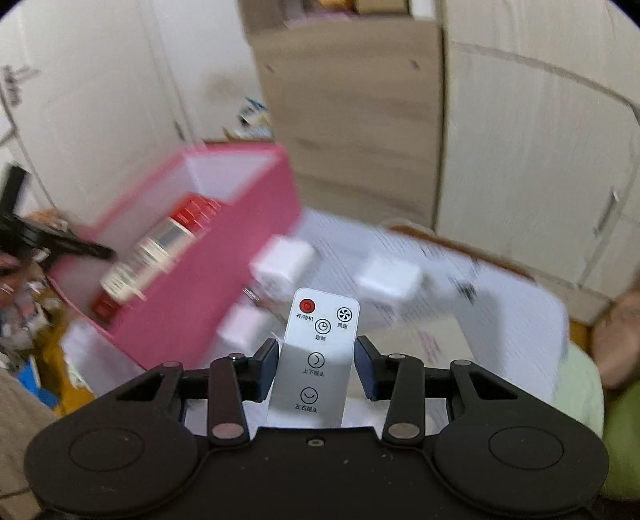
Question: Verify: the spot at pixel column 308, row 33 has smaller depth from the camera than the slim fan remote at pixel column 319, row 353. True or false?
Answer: false

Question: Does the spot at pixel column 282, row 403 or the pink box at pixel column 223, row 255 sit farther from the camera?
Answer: That would be the pink box at pixel column 223, row 255.

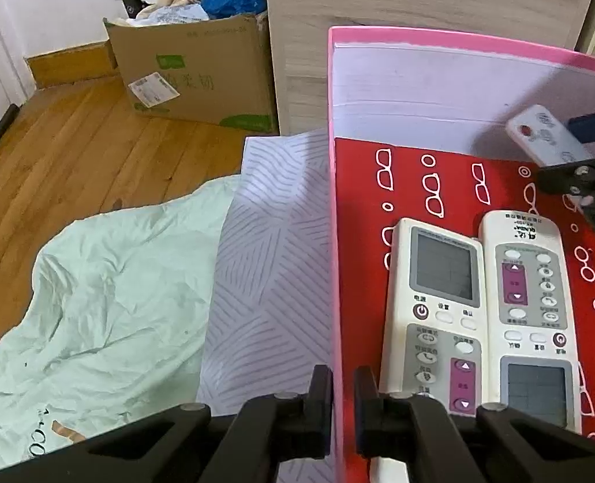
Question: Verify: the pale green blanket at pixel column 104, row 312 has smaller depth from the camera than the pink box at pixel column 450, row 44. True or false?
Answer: false

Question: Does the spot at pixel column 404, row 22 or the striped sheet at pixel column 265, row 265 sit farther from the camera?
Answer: That would be the spot at pixel column 404, row 22.

